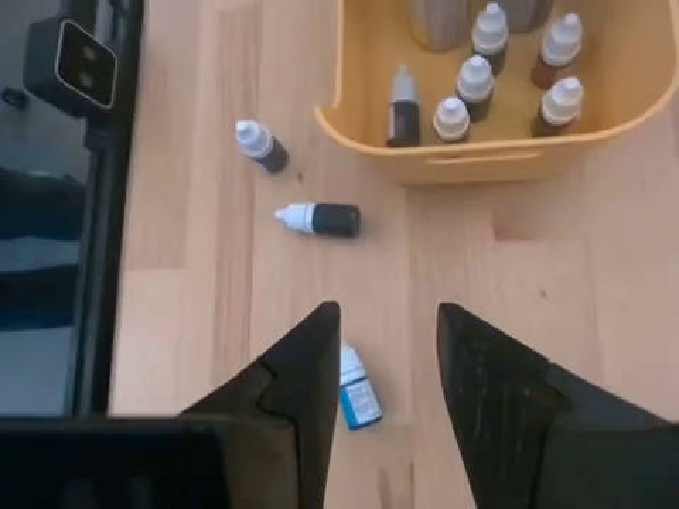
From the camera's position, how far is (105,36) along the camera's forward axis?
13.05 inches

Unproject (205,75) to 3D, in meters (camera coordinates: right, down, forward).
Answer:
(-0.092, -0.123, 0.317)

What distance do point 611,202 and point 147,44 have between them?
0.326m

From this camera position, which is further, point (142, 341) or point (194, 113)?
point (194, 113)

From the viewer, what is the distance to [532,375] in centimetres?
7.0

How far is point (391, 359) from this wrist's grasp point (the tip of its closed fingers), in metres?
0.147

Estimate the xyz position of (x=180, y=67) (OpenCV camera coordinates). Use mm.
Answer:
(-112, -132, 324)

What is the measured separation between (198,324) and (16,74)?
1776mm

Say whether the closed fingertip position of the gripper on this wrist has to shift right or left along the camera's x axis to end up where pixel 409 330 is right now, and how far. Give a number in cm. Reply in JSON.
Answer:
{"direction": "right", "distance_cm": 2.5}

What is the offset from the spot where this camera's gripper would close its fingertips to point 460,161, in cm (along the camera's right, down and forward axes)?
(4.0, -5.9, 9.3)

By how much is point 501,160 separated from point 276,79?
169mm

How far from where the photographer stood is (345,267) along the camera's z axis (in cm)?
26.6

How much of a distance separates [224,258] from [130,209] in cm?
8.0

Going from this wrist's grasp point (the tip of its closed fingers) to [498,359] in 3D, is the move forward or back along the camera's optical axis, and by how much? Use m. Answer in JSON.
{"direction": "back", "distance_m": 0.033}

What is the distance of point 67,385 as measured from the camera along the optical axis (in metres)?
0.294

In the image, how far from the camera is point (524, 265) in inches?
9.54

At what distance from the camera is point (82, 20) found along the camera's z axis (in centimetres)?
30.6

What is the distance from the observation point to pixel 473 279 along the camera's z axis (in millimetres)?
247

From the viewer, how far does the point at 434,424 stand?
0.239 m

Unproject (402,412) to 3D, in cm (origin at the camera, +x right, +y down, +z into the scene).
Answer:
(3.4, 8.4, 24.4)

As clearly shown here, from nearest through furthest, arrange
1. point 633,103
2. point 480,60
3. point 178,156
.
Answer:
point 633,103 < point 480,60 < point 178,156

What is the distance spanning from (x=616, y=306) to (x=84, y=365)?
312mm

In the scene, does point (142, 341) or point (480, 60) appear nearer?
point (480, 60)

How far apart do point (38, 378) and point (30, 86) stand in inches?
47.30

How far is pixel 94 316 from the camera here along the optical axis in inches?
11.68

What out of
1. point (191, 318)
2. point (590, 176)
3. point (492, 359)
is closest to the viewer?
point (492, 359)

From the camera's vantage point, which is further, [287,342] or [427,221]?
[427,221]
